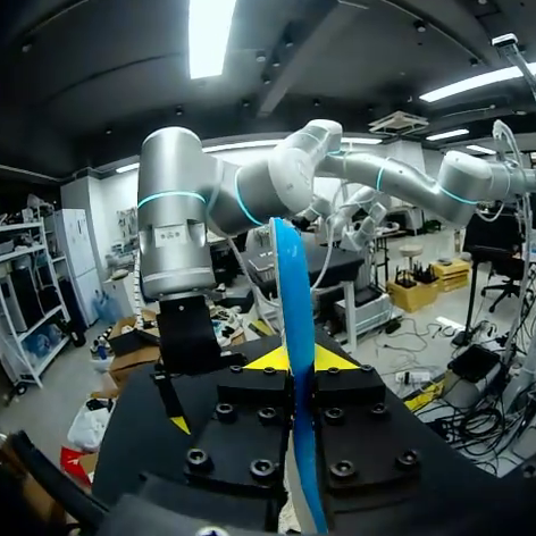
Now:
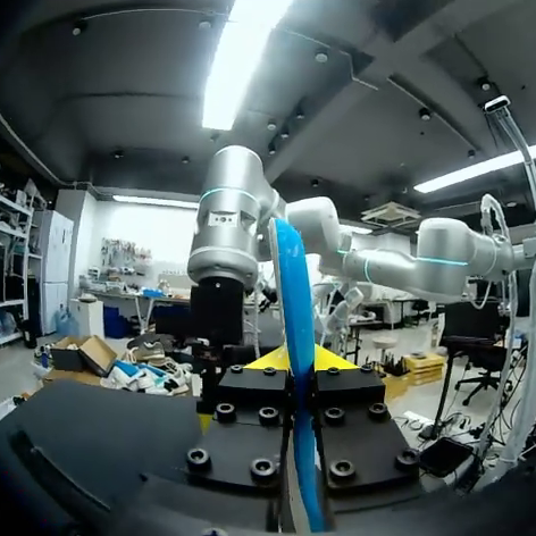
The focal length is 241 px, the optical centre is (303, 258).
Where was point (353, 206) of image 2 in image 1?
[362, 115]
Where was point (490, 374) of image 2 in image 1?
[512, 282]
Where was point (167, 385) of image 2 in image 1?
[224, 333]
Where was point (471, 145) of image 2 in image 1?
[473, 54]
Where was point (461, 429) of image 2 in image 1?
[489, 337]
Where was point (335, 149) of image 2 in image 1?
[331, 67]
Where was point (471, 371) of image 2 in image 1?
[495, 278]
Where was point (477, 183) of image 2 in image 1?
[484, 91]
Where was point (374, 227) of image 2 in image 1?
[383, 137]
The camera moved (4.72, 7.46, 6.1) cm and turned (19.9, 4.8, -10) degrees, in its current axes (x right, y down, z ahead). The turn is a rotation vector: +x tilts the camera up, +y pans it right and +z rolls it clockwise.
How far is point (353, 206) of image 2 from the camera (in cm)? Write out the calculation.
Same point in image 1: (362, 115)
Lens distortion: too large to triangulate
Depth by eye ~ 550.1 cm
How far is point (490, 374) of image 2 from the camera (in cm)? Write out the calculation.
Same point in image 1: (512, 282)
Lens distortion: too large to triangulate
Depth by eye ~ 162.0 cm
